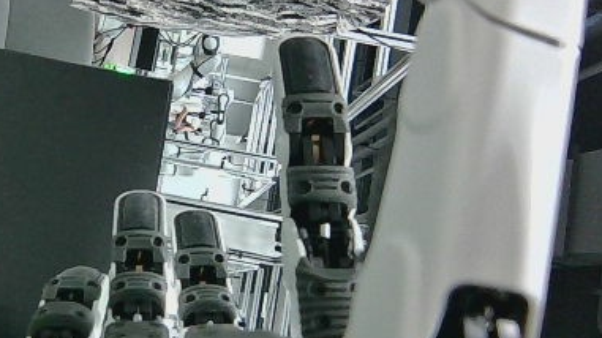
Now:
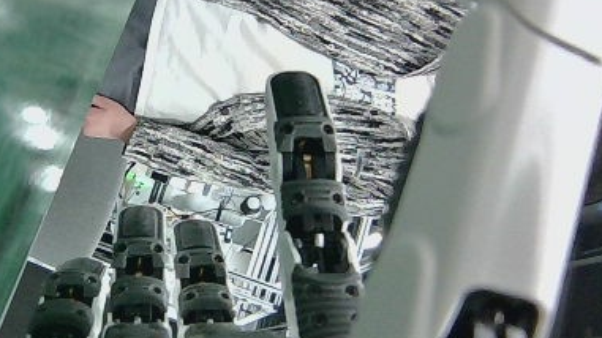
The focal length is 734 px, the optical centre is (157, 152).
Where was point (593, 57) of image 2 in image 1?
moved
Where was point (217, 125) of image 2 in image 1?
out of view
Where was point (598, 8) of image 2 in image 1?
moved
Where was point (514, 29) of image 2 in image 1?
moved
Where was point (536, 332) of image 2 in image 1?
on the gripper
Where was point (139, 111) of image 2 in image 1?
out of view
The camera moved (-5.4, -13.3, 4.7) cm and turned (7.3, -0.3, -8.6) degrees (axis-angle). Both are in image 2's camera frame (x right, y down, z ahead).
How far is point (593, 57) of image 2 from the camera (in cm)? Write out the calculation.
Same point in image 1: it moved, so can't triangulate
Estimated depth ≈ 7.8 cm
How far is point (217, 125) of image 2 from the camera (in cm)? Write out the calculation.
Same point in image 1: out of view, so can't triangulate
Estimated depth ≈ 136.3 cm
